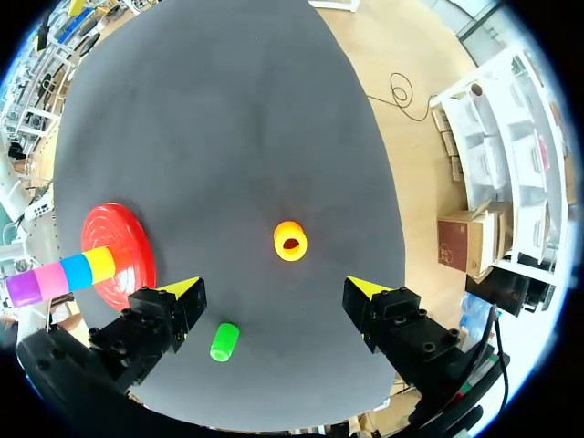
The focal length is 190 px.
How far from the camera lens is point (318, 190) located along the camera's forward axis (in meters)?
0.209

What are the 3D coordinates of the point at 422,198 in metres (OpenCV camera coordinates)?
(0.828, -0.087, 0.908)

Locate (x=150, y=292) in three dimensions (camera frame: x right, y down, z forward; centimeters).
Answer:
(-7.1, 4.3, 8.1)

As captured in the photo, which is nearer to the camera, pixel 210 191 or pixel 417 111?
pixel 210 191

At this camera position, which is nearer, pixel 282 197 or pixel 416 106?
pixel 282 197

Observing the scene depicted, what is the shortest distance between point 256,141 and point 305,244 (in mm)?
124

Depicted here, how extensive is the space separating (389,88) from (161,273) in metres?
1.346

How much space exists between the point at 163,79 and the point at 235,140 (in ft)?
0.587

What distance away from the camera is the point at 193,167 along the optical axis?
0.210m

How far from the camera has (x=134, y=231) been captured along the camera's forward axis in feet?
0.661

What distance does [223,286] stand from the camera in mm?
218

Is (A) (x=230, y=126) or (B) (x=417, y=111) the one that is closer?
(A) (x=230, y=126)

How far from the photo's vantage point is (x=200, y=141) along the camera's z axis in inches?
8.21

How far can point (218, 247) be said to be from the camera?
0.706ft

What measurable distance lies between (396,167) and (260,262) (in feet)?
3.249

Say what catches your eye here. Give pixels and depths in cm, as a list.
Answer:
- orange cylinder (289, 241): 17.9 cm
- green cylinder (224, 342): 18.4 cm

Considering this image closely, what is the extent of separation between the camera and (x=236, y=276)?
0.217m

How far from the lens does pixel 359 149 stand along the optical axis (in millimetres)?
205
